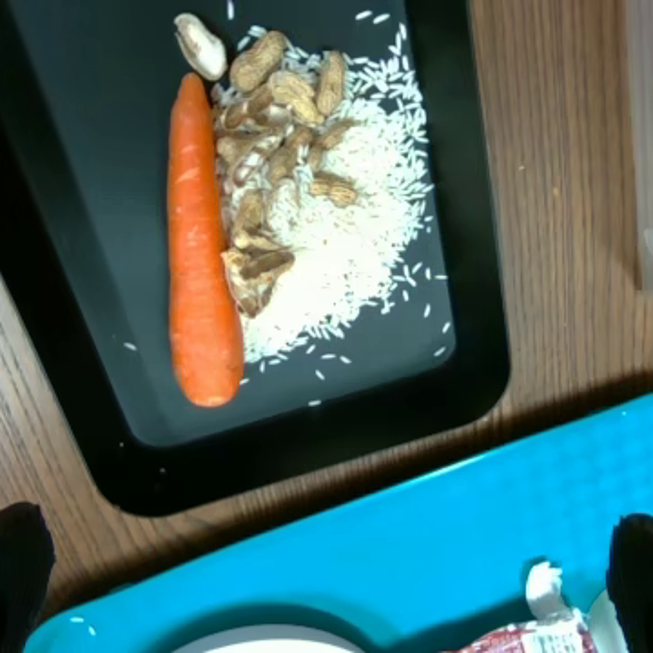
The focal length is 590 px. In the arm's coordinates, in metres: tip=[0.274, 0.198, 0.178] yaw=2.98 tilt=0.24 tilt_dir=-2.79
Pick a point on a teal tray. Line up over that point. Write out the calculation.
Teal tray: pixel (392, 572)
Spot straight below the gripper: (250, 286)
Gap right in the image ≈ 0.078 m
Gap up in the image ≈ -0.186 m
Image right, in the arm's axes = (cos(yaw), sin(yaw)) = (cos(2.98), sin(2.98)) = (-0.987, 0.161)
Image up, in the arm's axes = (-sin(yaw), cos(yaw)) = (-0.161, -0.987)
Move = gap right × image right + gap up × image up = 0.078 × (-0.987, 0.161) + (-0.186) × (-0.161, -0.987) = (-0.047, 0.196) m
New position = tip + move = (0.274, 0.198) + (-0.047, 0.196) = (0.227, 0.394) m
Length of the move = √((-0.047)² + 0.196²) = 0.202 m
Already lined up (within 0.02 m)? 0.202 ≥ 0.02, so no
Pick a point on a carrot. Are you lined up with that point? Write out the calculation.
Carrot: pixel (204, 314)
Spot straight below the gripper: (250, 286)
Gap right in the image ≈ -0.019 m
Gap up in the image ≈ -0.012 m
Image right, in the arm's axes = (cos(yaw), sin(yaw)) = (cos(2.98), sin(2.98)) = (-0.987, 0.161)
Image up, in the arm's axes = (-sin(yaw), cos(yaw)) = (-0.161, -0.987)
Move = gap right × image right + gap up × image up = -0.019 × (-0.987, 0.161) + (-0.012) × (-0.161, -0.987) = (0.021, 0.009) m
New position = tip + move = (0.274, 0.198) + (0.021, 0.009) = (0.295, 0.207) m
Length of the move = √(0.021² + 0.009²) = 0.023 m
Lined up (within 0.02 m)? 0.023 ≥ 0.02, so no
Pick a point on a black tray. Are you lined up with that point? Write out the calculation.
Black tray: pixel (46, 75)
Spot straight below the gripper: (250, 286)
Gap right in the image ≈ -0.073 m
Gap up in the image ≈ 0.079 m
Image right, in the arm's axes = (cos(yaw), sin(yaw)) = (cos(2.98), sin(2.98)) = (-0.987, 0.161)
Image up, in the arm's axes = (-sin(yaw), cos(yaw)) = (-0.161, -0.987)
Move = gap right × image right + gap up × image up = -0.073 × (-0.987, 0.161) + 0.079 × (-0.161, -0.987) = (0.059, -0.090) m
New position = tip + move = (0.274, 0.198) + (0.059, -0.090) = (0.333, 0.108) m
Length of the move = √(0.059² + (-0.090)²) = 0.108 m
Lined up (within 0.02 m)? 0.108 ≥ 0.02, so no
